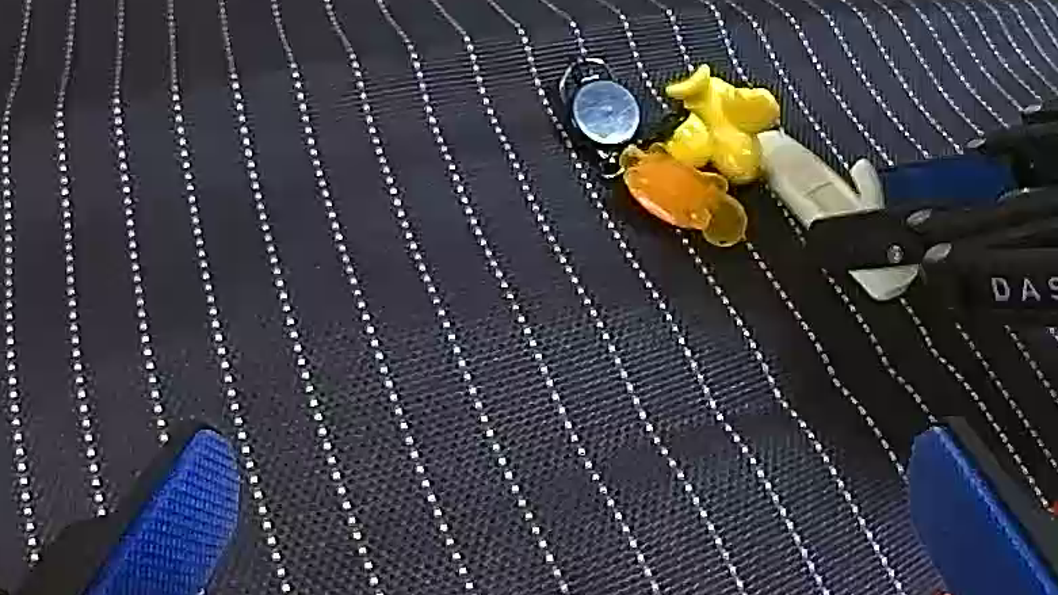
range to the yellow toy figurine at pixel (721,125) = 27 centimeters
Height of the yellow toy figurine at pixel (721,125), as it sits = 3 centimeters
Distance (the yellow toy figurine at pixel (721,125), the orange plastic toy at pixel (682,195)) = 3 centimeters
